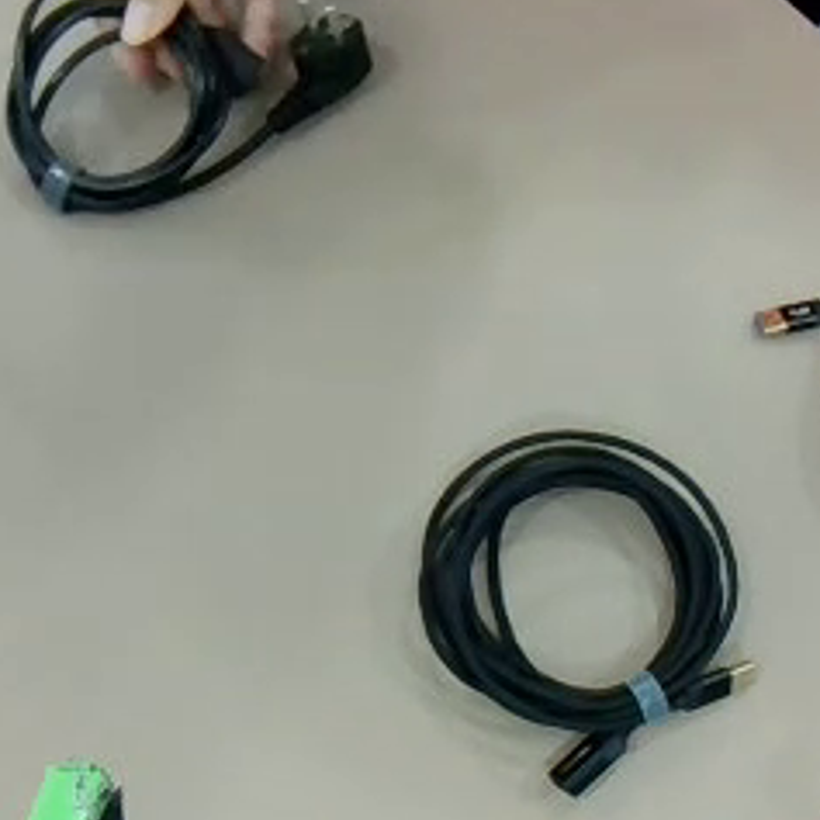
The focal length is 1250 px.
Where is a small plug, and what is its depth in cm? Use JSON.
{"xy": [330, 50], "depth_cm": 55.0}
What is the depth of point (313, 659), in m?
0.505
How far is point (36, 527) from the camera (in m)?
0.515
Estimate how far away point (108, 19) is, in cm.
57.4
